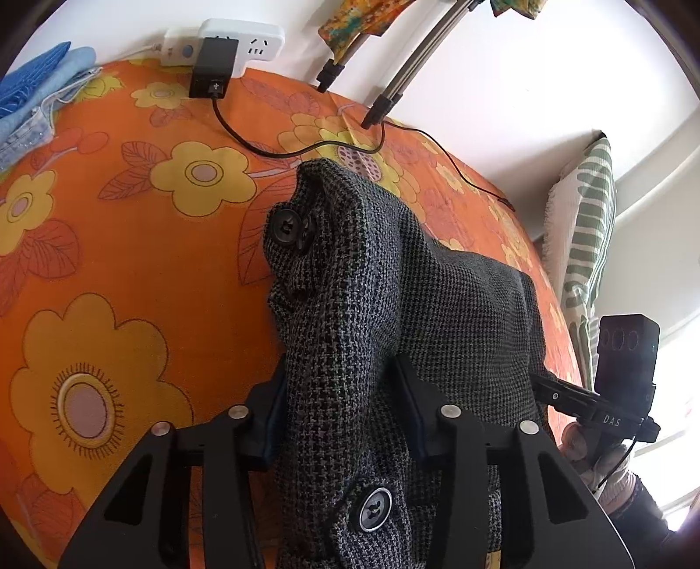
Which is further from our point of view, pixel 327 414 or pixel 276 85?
pixel 276 85

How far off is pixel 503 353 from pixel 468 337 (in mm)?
33

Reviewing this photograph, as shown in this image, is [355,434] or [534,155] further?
[534,155]

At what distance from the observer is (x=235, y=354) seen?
0.112 m

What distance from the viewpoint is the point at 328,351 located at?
3.28 inches

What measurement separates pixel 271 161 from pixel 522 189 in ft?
2.511

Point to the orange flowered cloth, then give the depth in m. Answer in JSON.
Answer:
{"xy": [122, 272], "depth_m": 0.096}

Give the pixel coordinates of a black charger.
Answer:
[218,47]

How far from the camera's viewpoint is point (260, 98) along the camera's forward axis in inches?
8.70

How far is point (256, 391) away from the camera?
8.5 cm

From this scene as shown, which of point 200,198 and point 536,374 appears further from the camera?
point 536,374

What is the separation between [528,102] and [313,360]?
0.615 m

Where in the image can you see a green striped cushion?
[587, 218]

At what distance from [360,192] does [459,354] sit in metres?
0.099

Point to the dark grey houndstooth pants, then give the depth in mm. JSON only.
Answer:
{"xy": [437, 298], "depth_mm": 138}

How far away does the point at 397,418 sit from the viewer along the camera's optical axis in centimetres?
9.7

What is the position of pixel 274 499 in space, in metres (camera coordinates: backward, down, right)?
(-0.087, 0.096, -0.033)

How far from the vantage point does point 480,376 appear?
134 millimetres

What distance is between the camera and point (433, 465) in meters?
0.062

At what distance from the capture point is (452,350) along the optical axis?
13.5 cm

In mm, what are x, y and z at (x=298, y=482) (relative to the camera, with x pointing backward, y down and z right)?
(-67, 64, -16)
